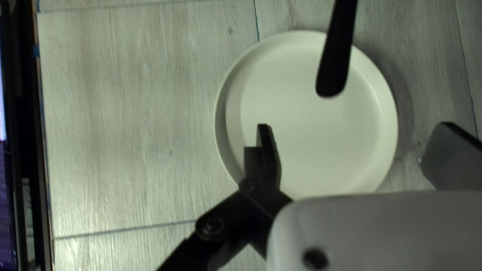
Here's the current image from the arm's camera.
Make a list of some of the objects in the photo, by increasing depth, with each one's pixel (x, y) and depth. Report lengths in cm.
1. black utensil handle: [333, 71], 17.7 cm
2. black monitor: [25, 243], 34.5 cm
3. white plate: [345, 142], 38.1 cm

